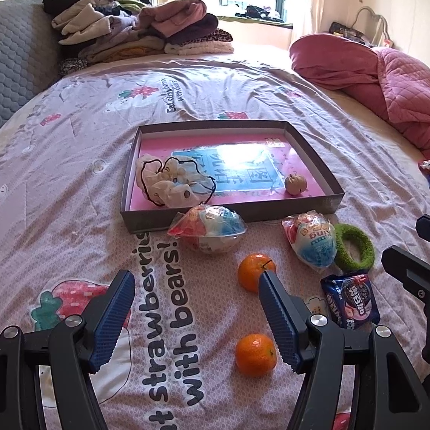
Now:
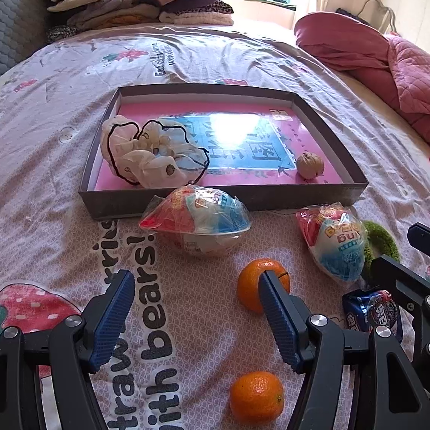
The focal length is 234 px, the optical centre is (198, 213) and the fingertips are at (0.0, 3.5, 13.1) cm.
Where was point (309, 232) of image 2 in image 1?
[290, 234]
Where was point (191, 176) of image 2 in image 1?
[202, 198]
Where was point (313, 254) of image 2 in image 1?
[294, 249]
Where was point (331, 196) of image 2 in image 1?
[313, 206]
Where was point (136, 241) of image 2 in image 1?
[164, 246]
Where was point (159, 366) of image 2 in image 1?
[183, 332]
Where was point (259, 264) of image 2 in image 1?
[252, 256]
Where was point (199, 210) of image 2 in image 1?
[209, 220]
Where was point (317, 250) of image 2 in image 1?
[296, 246]
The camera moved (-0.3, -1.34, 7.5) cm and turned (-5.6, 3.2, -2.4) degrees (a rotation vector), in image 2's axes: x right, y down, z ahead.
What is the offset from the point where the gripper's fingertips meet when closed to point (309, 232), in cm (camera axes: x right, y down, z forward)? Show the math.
Match in image 1: (290, 234)
Lens distortion: significant, but it mostly cancels in the depth
Without the rotation = (290, 234) rotated by (5.6, -3.2, 2.4) degrees = (274, 214)
Disparity in x = 274 - 309 = -35 px
Pixels from centre = 274 - 198 = 76 px
Depth = (focal length * move right - pixels from centre * move ahead) / disparity = (234 * (-0.3) - 76 * 7.5) / (-35) = (-70.2 - 570) / (-35) = -640.2 / (-35) = 18.3 cm
Right of the camera: about 9.4 cm
Down from the camera: about 1.6 cm
From the fingertips = (right, down, depth) - fingertips = (9.4, 1.6, 18.3) - (0.0, 3.5, 13.1) = (9.4, -1.9, 5.2) cm
Is that point where the fingertips would close? no
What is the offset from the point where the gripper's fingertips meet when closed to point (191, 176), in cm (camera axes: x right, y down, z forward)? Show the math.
Match in image 1: (202, 198)
Lens distortion: small
Without the rotation = (202, 198) rotated by (5.6, -3.2, 2.4) degrees = (190, 175)
Disparity in x = 190 - 191 = -1 px, too small to triangulate
Estimated depth: about 22.0 cm
Right of the camera = (x - centre x) * depth / focal length = (191 - 198) * 22.0 / 234 = -0.7 cm
Down from the camera = (y - centre y) * depth / focal length = (176 - 213) * 22.0 / 234 = -3.5 cm
From the fingertips = (right, down, depth) - fingertips = (-0.7, -3.5, 22.0) - (0.0, 3.5, 13.1) = (-0.7, -7.0, 8.9) cm
Is that point where the fingertips would close? no
